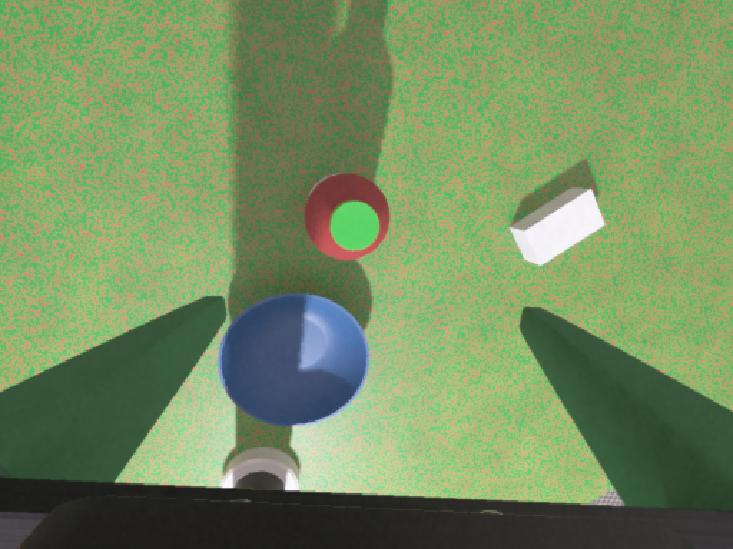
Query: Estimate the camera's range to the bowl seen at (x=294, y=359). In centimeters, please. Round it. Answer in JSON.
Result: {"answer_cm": 39}
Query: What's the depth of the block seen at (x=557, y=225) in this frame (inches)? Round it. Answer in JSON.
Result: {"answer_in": 14}
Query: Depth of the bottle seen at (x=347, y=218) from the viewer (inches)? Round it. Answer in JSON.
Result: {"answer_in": 8}
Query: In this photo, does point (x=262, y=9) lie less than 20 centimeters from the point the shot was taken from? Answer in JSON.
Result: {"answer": false}
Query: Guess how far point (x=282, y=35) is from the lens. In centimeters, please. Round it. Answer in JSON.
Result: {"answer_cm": 31}
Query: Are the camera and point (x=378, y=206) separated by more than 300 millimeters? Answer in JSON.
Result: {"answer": false}
